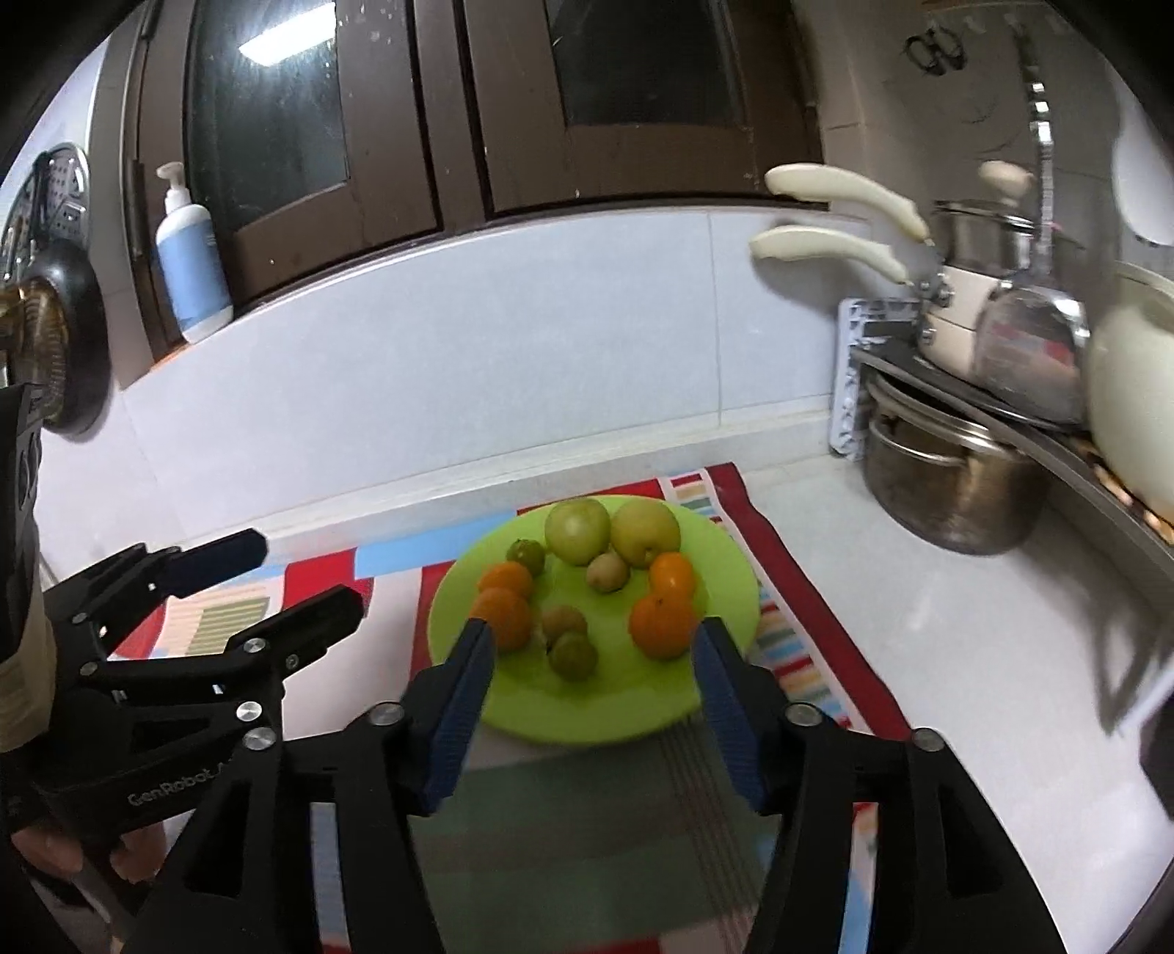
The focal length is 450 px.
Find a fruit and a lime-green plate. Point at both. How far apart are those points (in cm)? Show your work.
Fruit: at (646, 531), depth ≈ 30.6 cm
Lime-green plate: at (633, 697), depth ≈ 23.2 cm
Gap in the image plane ≈ 8.8 cm
Depth gap = 30.6 - 23.2 = 7.4 cm
Straight-line distance = √(gap in the image plane² + depth gap²) = √(8.8² + 7.4²) = 11.5 cm
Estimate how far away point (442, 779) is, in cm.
7.0
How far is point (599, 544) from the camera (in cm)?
32.1
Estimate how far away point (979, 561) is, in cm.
27.2
